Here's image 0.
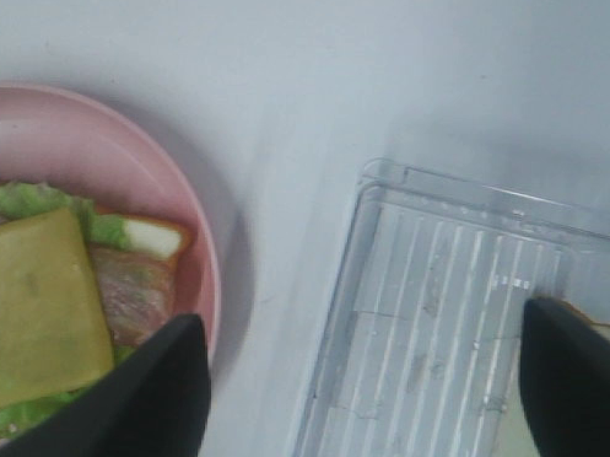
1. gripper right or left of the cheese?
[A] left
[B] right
B
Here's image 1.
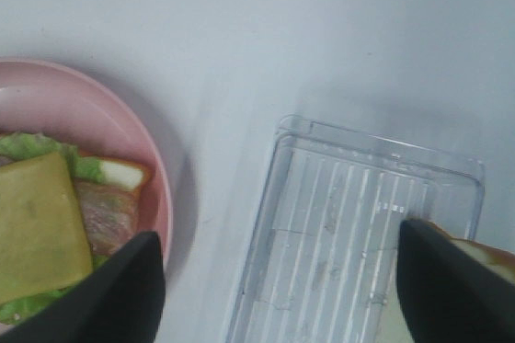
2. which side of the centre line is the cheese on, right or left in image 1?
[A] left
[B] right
A
